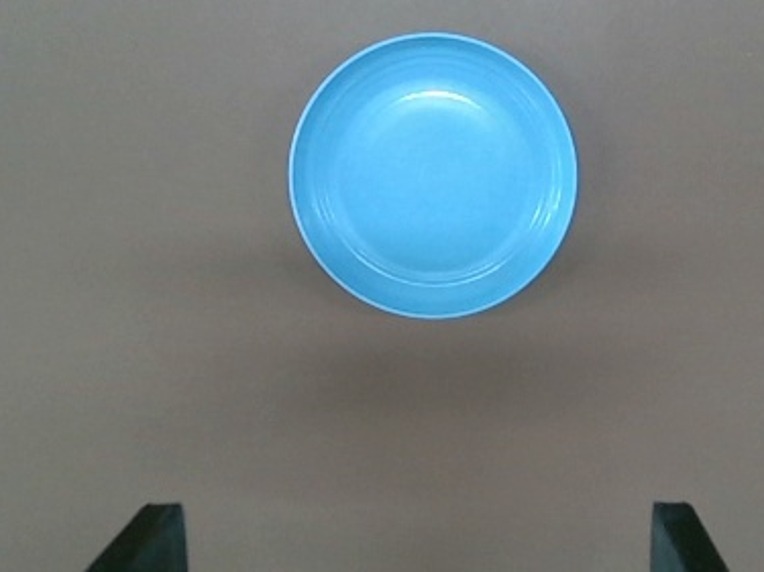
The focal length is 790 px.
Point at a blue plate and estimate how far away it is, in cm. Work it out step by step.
Location: (434, 161)
Edge pixels: (290, 176), (575, 176)
Apparent size = 575 - 290 = 285 px
Actual size ≈ 19.5 cm
Distance = focal length * actual size / apparent size = 790 * 19.5 / 285 = 54.1 cm
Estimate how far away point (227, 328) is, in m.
0.58
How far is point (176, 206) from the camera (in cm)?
56.6
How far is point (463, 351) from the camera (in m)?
0.59
